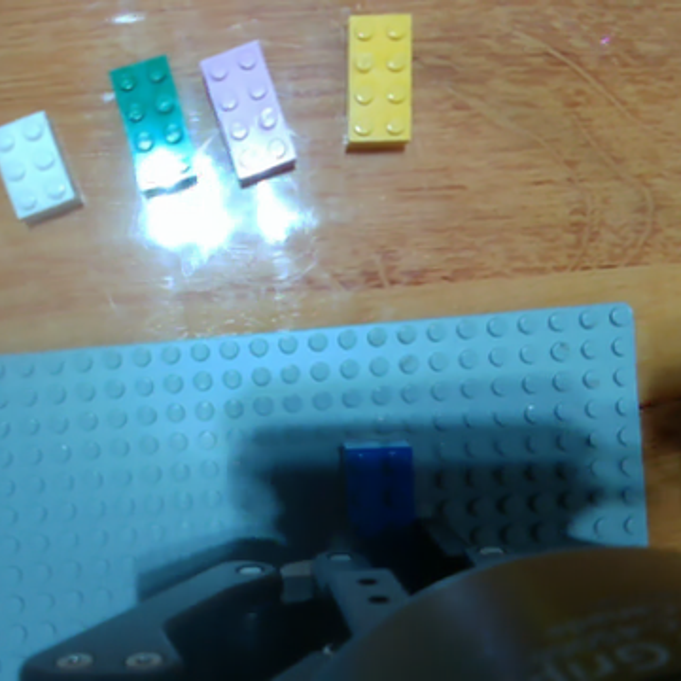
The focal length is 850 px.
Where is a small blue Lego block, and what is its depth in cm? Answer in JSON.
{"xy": [381, 475], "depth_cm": 22.4}
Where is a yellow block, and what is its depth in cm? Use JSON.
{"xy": [381, 31], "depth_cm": 22.4}
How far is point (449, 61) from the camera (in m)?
0.23
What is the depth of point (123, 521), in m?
0.23
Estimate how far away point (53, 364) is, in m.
0.23
